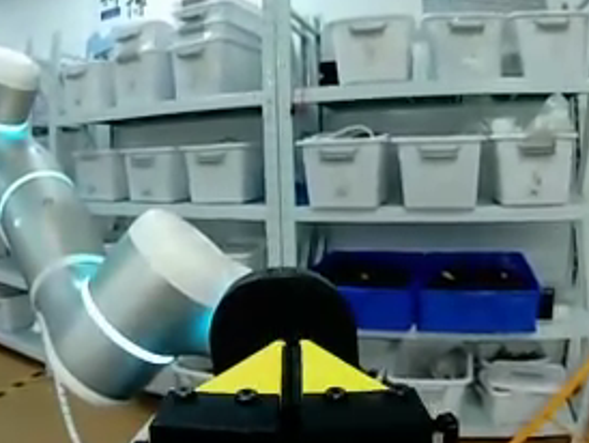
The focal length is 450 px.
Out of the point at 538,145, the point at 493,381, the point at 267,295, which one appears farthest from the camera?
the point at 493,381

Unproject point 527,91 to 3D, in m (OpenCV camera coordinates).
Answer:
(0.755, -0.406, 1.283)

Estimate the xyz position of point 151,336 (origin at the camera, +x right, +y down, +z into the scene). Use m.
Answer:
(-0.108, 0.089, 0.327)

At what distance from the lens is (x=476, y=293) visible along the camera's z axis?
1376 mm

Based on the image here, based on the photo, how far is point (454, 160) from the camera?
133.0 centimetres

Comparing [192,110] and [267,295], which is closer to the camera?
[267,295]

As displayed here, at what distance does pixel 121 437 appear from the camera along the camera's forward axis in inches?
65.87

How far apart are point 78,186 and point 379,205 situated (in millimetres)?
1432

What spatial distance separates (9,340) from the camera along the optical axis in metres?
2.29

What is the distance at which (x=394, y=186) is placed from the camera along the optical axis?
1.58 meters

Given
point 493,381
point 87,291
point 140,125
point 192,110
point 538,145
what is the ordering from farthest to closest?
1. point 140,125
2. point 192,110
3. point 493,381
4. point 538,145
5. point 87,291

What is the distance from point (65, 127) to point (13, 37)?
3.912 ft

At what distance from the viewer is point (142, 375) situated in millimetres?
340

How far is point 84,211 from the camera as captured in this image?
1.429 ft

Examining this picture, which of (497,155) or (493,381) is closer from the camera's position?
(497,155)

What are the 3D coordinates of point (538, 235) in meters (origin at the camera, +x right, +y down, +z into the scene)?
(1.081, 0.080, 1.811)

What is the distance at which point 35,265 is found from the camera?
37.0 cm

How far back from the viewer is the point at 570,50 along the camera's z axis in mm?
1222

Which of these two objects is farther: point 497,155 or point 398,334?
point 398,334

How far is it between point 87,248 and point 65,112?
188.2cm

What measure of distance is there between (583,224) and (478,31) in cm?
94.4

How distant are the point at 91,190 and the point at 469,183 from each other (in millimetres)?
1644

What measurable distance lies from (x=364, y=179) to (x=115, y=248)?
46.91 inches
